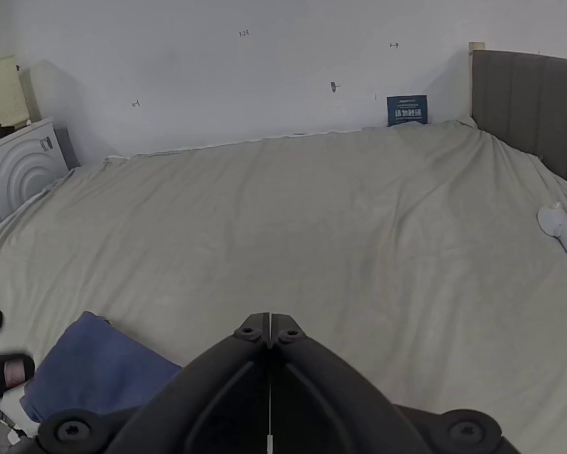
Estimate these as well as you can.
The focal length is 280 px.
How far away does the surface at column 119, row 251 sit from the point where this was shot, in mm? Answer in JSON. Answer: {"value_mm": 563}
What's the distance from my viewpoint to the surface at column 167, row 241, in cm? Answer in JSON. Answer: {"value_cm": 57.2}
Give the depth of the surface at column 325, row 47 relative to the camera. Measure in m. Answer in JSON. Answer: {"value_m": 0.981}
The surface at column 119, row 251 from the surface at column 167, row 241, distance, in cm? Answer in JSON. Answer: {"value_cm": 11.7}
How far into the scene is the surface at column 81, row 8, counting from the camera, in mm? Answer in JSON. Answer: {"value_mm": 945}
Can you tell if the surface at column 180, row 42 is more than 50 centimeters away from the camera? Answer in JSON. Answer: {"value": true}
